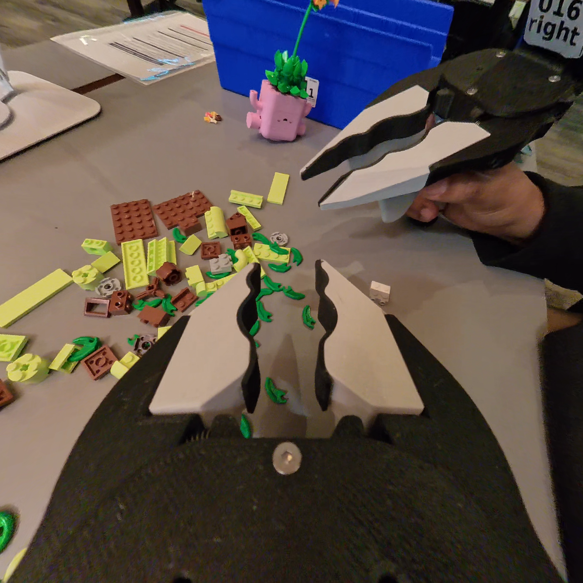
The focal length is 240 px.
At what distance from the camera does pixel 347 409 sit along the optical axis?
6.9 centimetres

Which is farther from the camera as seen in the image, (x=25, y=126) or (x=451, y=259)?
(x=25, y=126)

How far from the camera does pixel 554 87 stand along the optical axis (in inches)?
5.50

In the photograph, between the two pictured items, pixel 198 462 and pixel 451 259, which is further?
pixel 451 259

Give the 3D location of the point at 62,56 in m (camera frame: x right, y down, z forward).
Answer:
(-0.344, -0.354, 0.368)

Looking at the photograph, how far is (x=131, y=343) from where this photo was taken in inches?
6.43

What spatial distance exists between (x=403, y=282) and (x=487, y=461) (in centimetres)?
18.0

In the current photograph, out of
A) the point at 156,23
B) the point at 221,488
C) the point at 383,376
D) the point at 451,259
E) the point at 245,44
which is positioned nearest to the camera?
the point at 221,488

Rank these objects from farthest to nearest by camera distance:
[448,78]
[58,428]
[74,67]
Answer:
[74,67]
[448,78]
[58,428]

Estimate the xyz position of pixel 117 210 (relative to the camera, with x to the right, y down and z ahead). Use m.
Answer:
(-0.156, -0.072, 0.219)

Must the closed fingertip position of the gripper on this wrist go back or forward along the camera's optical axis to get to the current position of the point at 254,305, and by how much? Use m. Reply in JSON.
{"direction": "back", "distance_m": 0.043}

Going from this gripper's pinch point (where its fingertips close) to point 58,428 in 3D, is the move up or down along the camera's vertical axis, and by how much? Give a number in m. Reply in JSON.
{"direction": "down", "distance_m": 0.092}

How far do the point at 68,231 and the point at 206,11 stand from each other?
0.314 metres

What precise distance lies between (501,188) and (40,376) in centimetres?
33.4

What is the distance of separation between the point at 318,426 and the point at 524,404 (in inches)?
5.91

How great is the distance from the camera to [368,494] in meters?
0.045

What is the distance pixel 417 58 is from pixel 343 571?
37.3cm

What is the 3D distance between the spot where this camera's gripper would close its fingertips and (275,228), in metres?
0.096

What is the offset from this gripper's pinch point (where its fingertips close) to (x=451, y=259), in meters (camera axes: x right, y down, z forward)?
(0.157, -0.017, 0.086)

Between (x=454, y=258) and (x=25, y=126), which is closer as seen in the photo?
(x=454, y=258)

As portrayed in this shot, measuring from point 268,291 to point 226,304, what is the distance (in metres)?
0.096

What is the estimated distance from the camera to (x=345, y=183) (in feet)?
0.494

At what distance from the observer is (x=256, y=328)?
0.178 m

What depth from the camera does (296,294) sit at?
19.6cm

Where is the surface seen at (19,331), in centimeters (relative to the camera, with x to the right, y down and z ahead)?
(-18.1, 2.7, 16.2)

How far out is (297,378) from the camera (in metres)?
0.167

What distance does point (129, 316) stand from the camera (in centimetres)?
17.6
